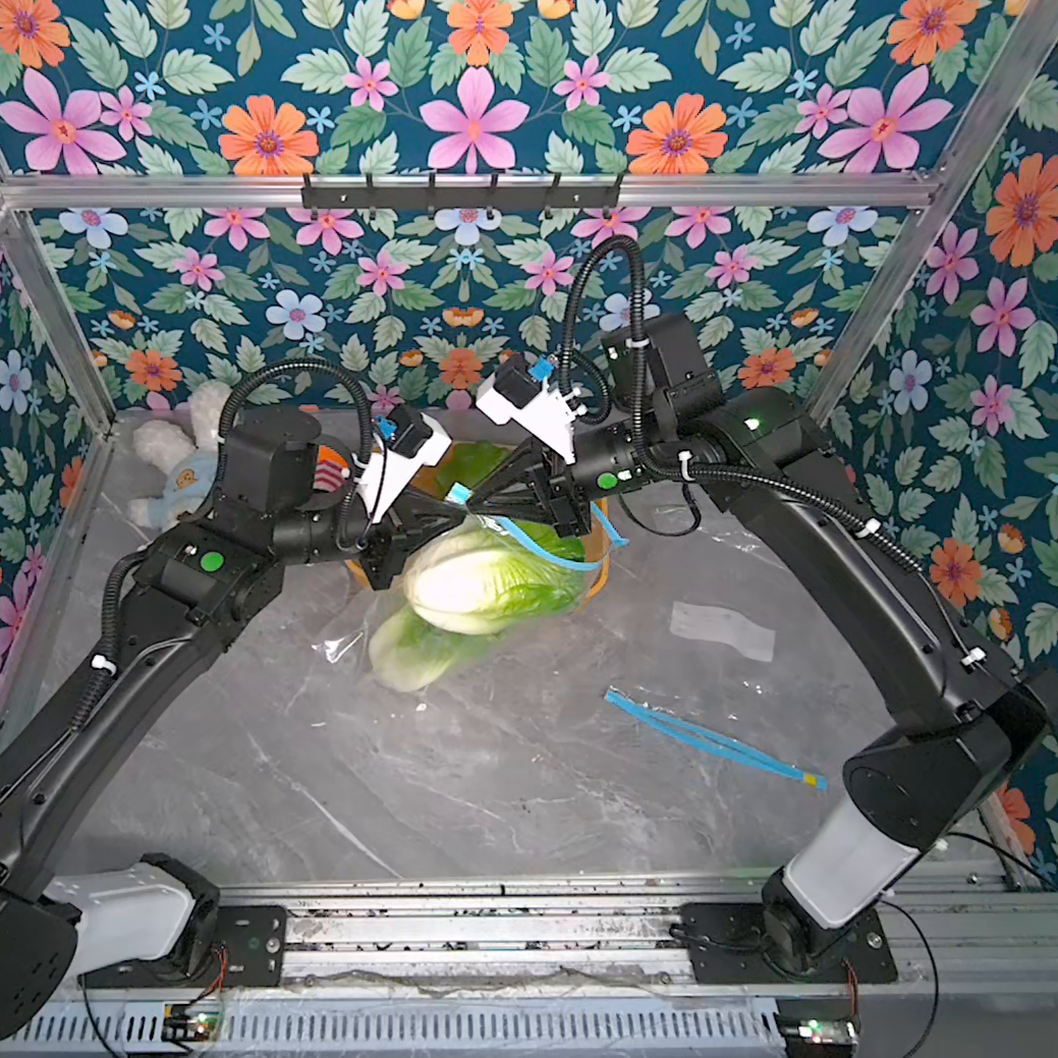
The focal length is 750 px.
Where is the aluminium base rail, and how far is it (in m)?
(1056, 940), 0.767 m
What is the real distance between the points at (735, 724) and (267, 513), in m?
0.66
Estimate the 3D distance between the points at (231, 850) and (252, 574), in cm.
45.9
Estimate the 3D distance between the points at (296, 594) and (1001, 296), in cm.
93.9
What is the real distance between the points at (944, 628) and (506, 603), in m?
0.36
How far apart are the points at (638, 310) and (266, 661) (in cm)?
65.5
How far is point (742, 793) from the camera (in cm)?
85.1
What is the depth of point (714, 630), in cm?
98.1
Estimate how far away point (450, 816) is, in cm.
83.7
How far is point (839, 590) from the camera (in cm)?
47.2
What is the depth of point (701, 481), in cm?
51.5
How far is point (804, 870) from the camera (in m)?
0.63
